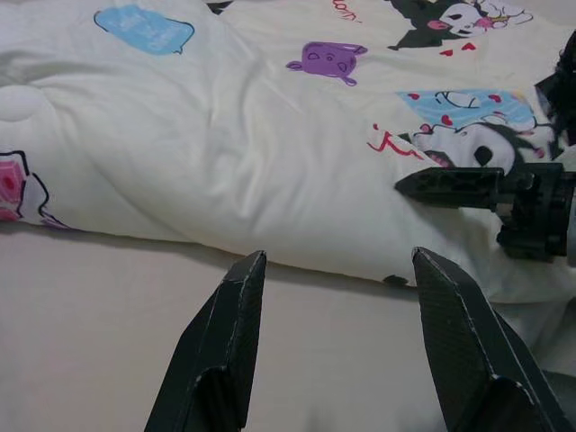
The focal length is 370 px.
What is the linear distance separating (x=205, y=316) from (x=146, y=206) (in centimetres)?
19.9

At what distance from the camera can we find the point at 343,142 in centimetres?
29.1

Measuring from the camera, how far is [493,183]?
240 mm

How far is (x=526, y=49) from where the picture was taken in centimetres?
58.2

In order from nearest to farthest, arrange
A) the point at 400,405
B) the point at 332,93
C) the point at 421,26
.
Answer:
1. the point at 400,405
2. the point at 332,93
3. the point at 421,26

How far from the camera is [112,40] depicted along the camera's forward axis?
310 millimetres

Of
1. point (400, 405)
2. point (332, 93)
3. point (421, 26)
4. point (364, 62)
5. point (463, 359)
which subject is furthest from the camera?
point (421, 26)

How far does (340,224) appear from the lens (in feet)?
0.83

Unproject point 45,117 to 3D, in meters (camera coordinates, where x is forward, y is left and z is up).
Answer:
(0.254, 0.173, 0.068)

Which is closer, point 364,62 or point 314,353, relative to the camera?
point 314,353

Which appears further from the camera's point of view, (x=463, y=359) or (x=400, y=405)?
(x=400, y=405)

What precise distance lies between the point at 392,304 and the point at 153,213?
0.19 m

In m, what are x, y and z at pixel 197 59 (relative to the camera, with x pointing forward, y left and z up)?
(0.325, 0.085, 0.138)

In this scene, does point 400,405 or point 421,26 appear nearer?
point 400,405

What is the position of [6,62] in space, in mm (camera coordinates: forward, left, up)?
(264, 208, 110)

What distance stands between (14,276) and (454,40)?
2.229 feet

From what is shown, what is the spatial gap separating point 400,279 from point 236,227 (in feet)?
0.41

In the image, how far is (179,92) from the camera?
28.6 centimetres

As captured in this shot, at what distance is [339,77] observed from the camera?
47.8 cm

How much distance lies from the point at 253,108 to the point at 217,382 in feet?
0.85

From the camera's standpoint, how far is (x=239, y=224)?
0.25m

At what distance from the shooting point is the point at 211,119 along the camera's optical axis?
278 mm

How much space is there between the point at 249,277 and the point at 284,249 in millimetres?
169
